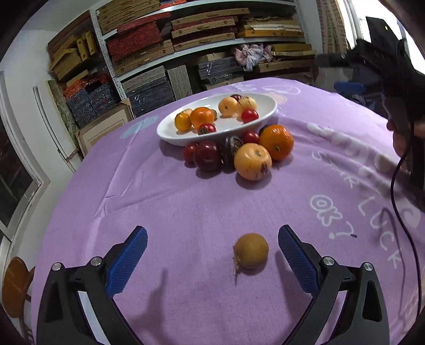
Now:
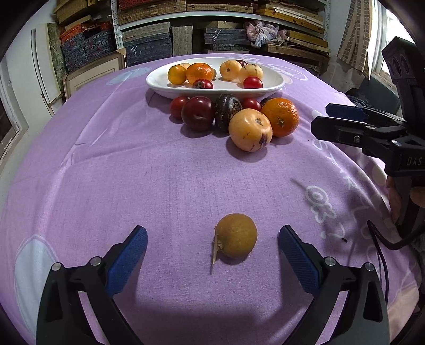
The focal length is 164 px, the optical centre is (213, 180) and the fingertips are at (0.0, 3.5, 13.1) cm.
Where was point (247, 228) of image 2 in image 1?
[257, 242]
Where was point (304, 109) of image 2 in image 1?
[299, 125]
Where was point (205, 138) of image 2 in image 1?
[217, 177]
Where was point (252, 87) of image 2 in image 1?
[249, 120]
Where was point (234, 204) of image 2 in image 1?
[249, 226]
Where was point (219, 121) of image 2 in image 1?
[225, 160]
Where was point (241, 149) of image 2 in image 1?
[248, 179]
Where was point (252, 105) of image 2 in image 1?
[251, 137]
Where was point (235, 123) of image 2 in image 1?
[238, 160]
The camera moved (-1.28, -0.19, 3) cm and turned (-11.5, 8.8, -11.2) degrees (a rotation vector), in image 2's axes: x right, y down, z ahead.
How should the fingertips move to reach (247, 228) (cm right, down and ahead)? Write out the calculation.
In image 1: (257, 242)
Lens distortion: small
Corrected for the turn = (257, 242) rotated by (11.5, -8.8, 11.2) degrees = (221, 210)
Shift in x = 221 − 247 = -26 px
Pixels from centre = 221 − 213 = 8 px
Depth = (focal length × move right − pixels from centre × move ahead) ÷ shift = (164 × (-1.28) − 8 × 3) ÷ (-26) = (-209.92 − 24) ÷ (-26) = -233.92 ÷ (-26) = 9.0 cm
Right of the camera ≈ 2.0 cm
Down from the camera ≈ 2.8 cm
From the fingertips = (right, down, depth) − fingertips = (2.0, 2.8, 9.0) − (0.0, 3.5, 13.1) = (2.0, -0.7, -4.1) cm
Between the fingers? maybe
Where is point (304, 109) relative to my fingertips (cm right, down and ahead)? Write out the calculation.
In image 1: (299, 125)
Lens distortion: too large to triangulate
Estimated depth ≈ 21.8 cm
Right of the camera ≈ 14.8 cm
Down from the camera ≈ -11.5 cm
From the fingertips = (right, down, depth) − fingertips = (14.8, -11.5, 21.8) − (0.0, 3.5, 13.1) = (14.8, -15.0, 8.7) cm
Between the fingers? no
